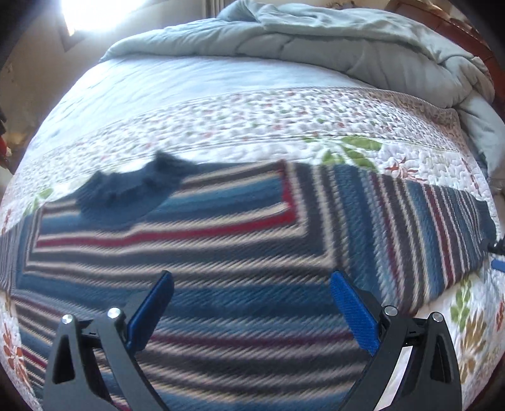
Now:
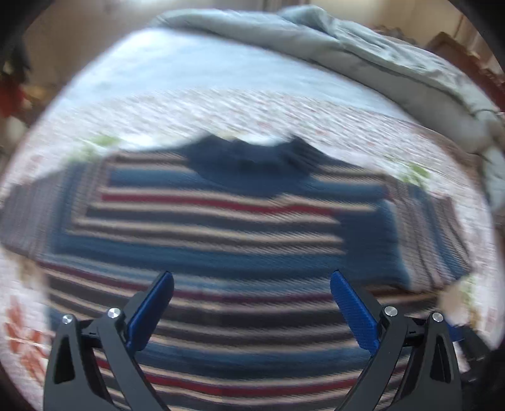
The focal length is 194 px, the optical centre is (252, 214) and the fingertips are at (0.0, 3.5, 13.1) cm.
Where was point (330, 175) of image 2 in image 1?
[199, 186]
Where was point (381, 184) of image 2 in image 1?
[278, 176]
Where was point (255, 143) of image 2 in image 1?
[125, 173]
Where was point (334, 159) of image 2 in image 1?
[206, 164]
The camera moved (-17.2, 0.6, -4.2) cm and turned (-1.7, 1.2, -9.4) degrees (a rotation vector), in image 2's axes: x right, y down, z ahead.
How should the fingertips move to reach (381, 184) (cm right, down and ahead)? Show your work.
In image 1: (278, 176)
Lens distortion: too large to triangulate
Depth by eye ≈ 24.8 cm
Right of the camera ≈ 19.7 cm
Down from the camera ≈ -4.7 cm
From the fingertips = (right, down, depth) - fingertips = (19.7, -4.7, 24.8) - (0.0, 3.5, 13.1) = (19.7, -8.2, 11.7) cm
Between the fingers? no
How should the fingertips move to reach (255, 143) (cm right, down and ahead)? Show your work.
In image 1: (125, 173)
Lens distortion: too large to triangulate
Depth by eye ≈ 26.2 cm
Right of the camera ≈ 0.4 cm
Down from the camera ≈ -10.0 cm
From the fingertips = (right, down, depth) - fingertips = (0.4, -10.0, 26.2) - (0.0, 3.5, 13.1) = (0.4, -13.5, 13.1) cm
Between the fingers? no
